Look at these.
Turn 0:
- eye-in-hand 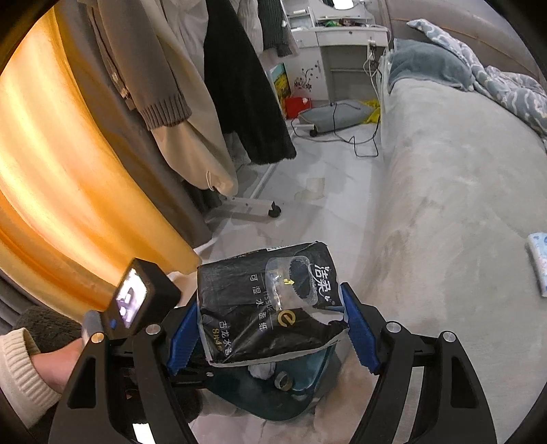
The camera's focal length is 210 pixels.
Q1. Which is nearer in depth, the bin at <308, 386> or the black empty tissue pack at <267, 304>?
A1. The black empty tissue pack.

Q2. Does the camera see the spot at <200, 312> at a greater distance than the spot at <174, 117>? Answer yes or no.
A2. No.

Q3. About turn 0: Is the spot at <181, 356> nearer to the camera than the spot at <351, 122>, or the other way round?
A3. The spot at <181, 356>.

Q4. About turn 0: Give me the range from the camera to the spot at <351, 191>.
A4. 0.813 metres.

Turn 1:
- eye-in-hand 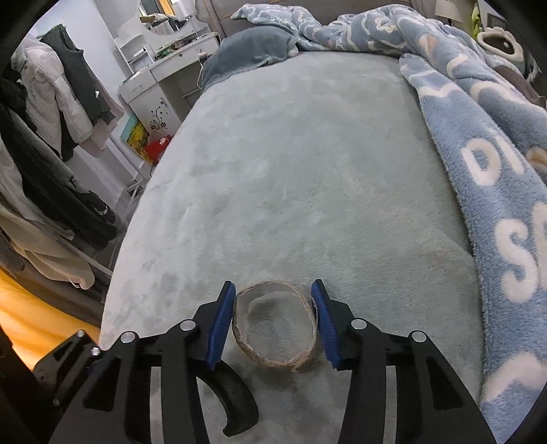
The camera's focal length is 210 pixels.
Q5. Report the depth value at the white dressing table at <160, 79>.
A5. 0.968 metres.

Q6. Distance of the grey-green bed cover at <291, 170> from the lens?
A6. 0.192 metres.

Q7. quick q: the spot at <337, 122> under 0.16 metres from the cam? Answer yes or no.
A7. No.

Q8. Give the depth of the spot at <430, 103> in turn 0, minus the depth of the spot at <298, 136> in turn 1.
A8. 0.117 metres.

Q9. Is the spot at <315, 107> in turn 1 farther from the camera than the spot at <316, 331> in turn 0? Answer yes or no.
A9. Yes.

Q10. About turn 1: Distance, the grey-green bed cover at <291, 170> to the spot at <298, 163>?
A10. 0.011 metres.

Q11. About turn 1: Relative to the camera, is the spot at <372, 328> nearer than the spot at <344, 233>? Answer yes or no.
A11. Yes.

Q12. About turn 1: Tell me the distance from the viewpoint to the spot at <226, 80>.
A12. 0.544 metres.

